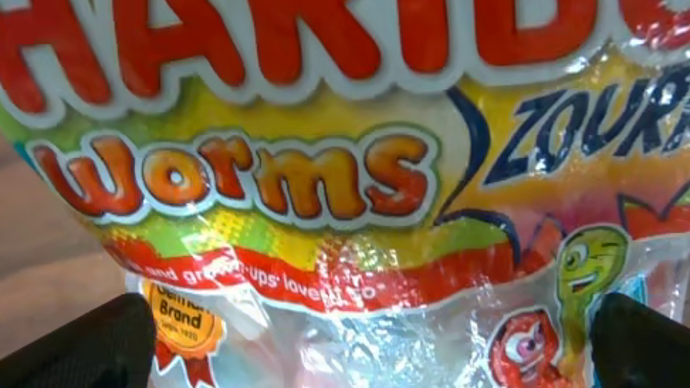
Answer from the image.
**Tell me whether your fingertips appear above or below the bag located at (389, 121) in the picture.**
Below

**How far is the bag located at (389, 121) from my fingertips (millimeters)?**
Roughly 52 millimeters

